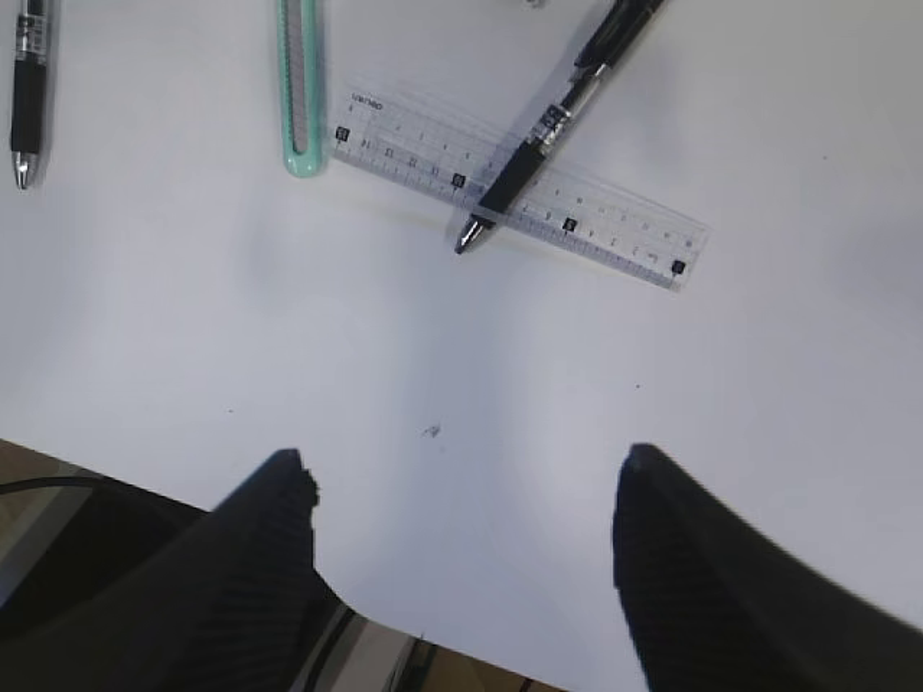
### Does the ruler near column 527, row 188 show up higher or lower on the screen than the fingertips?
In the picture, the ruler near column 527, row 188 appears higher than the fingertips.

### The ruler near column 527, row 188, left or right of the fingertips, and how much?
1.3 inches right.

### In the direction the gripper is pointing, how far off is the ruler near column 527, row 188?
About 7.6 inches along the axis.

